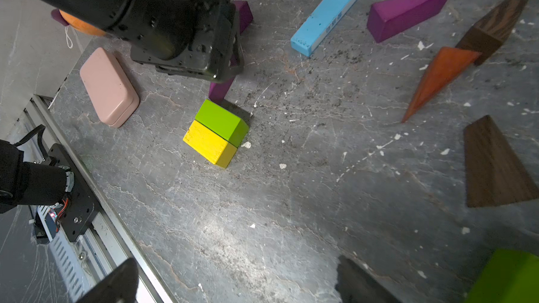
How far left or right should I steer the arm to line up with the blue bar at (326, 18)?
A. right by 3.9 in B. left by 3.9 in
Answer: A. right by 3.9 in
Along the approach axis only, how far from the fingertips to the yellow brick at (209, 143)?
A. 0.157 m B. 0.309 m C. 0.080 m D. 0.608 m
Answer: A. 0.157 m
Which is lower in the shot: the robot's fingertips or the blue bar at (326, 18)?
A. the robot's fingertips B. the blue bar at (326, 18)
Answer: A. the robot's fingertips
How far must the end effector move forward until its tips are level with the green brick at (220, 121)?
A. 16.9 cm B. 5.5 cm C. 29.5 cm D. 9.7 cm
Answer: A. 16.9 cm
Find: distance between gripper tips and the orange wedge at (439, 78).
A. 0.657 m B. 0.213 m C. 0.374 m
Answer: B. 0.213 m
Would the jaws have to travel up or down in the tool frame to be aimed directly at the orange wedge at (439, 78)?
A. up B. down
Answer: A. up
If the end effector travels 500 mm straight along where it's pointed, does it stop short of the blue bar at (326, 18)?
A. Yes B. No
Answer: B. No
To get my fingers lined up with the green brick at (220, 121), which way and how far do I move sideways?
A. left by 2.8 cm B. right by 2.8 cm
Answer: A. left by 2.8 cm
